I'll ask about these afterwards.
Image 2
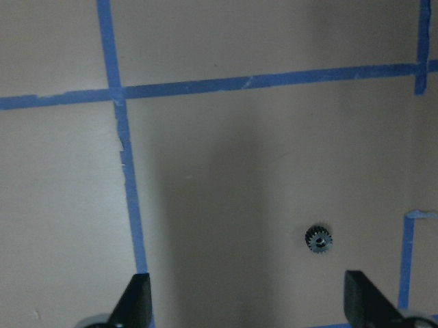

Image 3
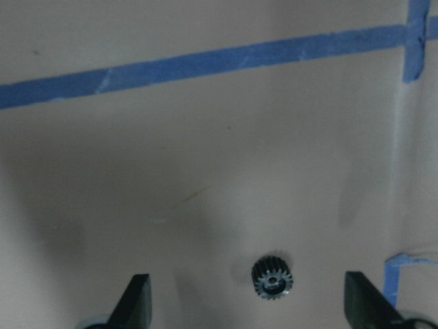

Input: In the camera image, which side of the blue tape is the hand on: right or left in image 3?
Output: Left
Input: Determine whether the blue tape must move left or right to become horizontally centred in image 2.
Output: Left
